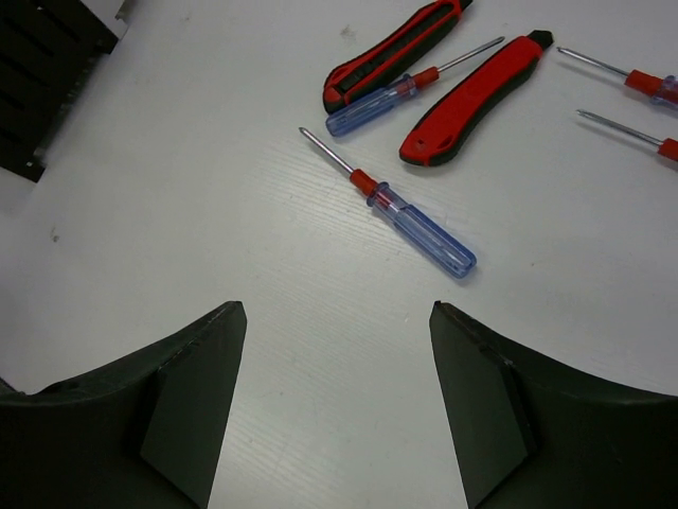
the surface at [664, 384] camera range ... 25.8cm
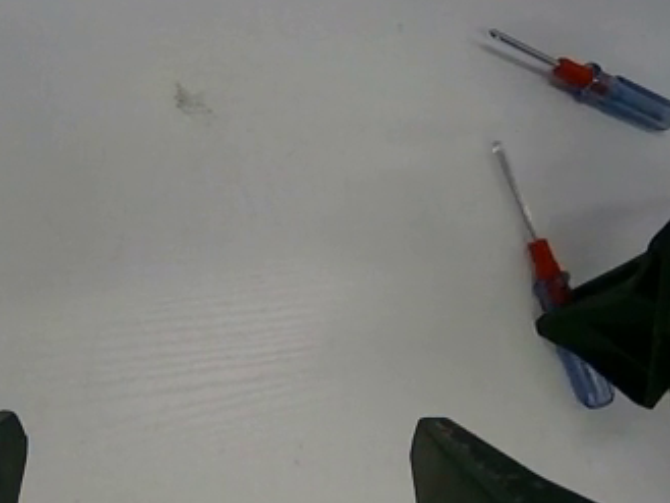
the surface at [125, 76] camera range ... 36.3cm
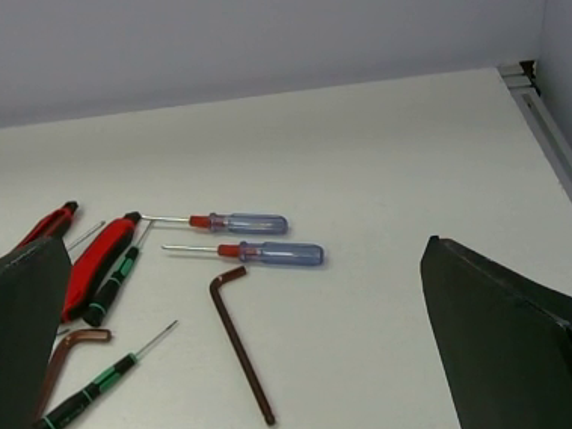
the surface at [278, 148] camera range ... 70.7cm
